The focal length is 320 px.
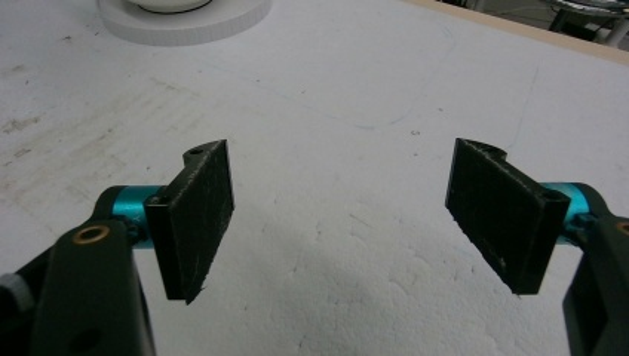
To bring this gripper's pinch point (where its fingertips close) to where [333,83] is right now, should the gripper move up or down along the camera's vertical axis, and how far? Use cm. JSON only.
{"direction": "up", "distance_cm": 7.9}

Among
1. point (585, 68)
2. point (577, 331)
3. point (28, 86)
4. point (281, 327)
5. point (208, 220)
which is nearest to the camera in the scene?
point (577, 331)

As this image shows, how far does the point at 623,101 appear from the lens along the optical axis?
23.9 centimetres

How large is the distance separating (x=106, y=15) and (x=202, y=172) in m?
0.294

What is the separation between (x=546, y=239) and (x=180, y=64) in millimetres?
272

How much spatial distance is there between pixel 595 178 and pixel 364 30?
0.214 m

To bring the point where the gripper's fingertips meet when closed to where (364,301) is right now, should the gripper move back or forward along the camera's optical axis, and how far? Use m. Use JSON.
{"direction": "forward", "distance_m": 0.034}

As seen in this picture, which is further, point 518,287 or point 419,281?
point 419,281

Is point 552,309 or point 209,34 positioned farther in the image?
point 209,34

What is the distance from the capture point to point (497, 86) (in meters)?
0.249

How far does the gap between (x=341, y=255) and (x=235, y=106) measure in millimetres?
135

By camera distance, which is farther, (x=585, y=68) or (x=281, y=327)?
(x=585, y=68)

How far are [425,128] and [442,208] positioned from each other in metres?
0.065

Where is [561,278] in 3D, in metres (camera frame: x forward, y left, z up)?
(0.154, -0.119, -0.048)

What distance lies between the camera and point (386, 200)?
0.594 ft

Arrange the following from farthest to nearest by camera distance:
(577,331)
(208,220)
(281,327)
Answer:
(281,327), (208,220), (577,331)

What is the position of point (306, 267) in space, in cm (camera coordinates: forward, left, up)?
(15.6, 0.4, -4.4)

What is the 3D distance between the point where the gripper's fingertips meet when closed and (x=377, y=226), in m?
0.066

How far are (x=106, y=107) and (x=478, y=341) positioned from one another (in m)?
0.265

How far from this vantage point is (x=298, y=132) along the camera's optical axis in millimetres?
214

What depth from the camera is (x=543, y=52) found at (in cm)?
28.0

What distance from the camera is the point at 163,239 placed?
7.4 cm

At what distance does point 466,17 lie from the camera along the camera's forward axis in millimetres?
320

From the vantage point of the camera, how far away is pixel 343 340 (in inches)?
5.35

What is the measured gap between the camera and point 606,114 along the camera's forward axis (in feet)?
0.752

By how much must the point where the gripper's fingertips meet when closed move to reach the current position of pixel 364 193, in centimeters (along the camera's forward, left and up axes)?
(7.1, -2.0, -0.3)

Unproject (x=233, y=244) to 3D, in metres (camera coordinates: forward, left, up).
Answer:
(0.163, 0.041, -0.034)
